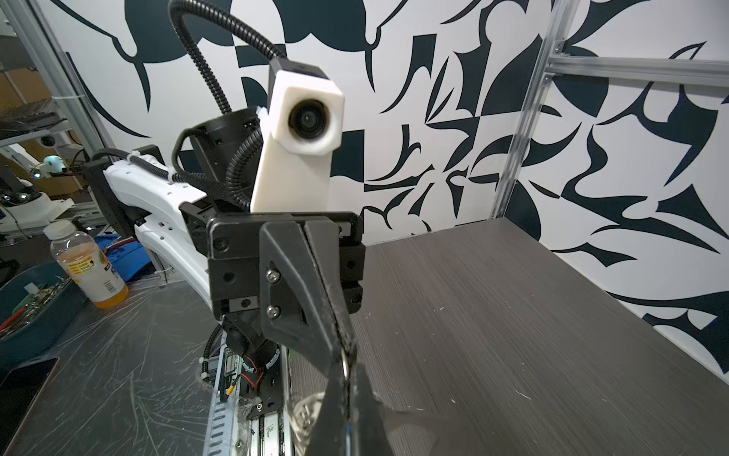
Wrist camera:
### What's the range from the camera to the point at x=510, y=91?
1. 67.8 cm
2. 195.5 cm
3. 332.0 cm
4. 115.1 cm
1.

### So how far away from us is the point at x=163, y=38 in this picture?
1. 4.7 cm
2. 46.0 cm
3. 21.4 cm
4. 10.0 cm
2.

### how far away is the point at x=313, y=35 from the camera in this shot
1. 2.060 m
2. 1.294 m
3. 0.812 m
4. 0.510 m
4.

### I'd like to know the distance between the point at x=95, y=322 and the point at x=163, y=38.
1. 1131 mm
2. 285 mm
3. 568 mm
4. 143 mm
3.

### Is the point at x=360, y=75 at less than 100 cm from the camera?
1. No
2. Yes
2.

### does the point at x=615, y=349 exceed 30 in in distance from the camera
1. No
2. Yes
1.

